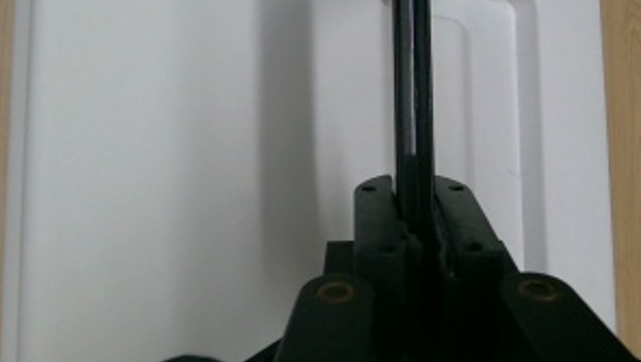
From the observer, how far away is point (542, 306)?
0.215ft

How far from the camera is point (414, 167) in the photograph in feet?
0.311

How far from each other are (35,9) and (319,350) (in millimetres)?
234

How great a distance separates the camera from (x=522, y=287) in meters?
0.071

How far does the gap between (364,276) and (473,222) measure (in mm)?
24

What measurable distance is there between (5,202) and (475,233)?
0.225m

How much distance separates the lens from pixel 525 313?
65 millimetres

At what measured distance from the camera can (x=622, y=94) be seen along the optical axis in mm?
369

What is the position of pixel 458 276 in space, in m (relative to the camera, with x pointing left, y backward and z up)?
(-0.023, -0.076, -0.016)

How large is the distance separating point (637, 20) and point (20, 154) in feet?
1.494

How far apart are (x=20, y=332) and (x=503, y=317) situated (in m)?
0.230

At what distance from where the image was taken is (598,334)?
0.193ft

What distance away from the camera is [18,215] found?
0.756 feet

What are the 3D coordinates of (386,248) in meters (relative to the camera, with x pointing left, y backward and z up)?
(-0.012, -0.081, -0.012)

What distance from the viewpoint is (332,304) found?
7.0 cm

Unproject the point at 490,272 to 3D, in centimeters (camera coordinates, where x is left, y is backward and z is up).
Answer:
(-2.8, -7.6, -1.5)

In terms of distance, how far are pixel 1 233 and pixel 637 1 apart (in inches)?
18.95

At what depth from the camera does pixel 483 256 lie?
0.249 ft
